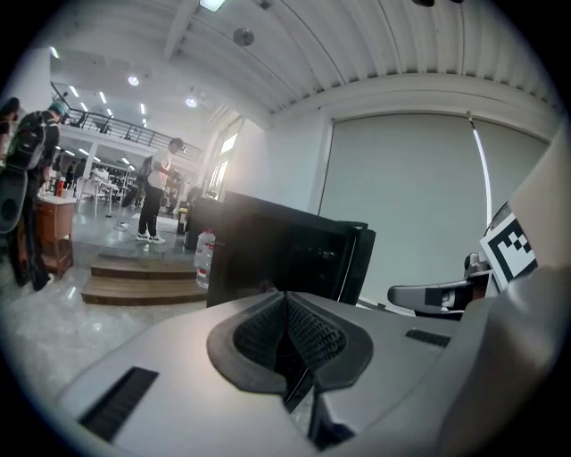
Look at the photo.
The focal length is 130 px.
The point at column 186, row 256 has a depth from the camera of 1.824 metres.
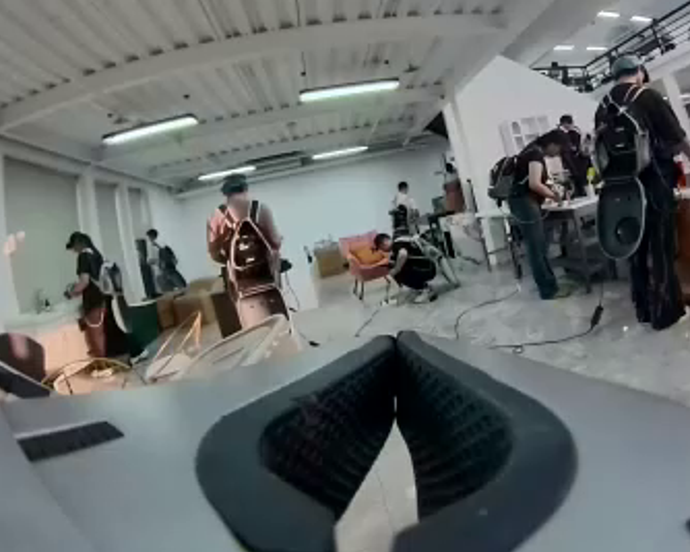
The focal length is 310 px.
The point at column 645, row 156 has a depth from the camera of 1.152 metres.
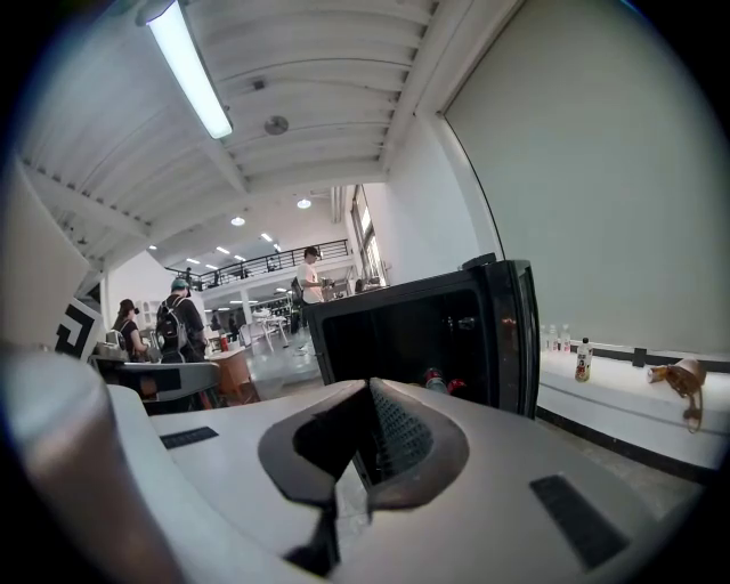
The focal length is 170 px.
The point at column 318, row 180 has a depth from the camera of 2.211 metres.
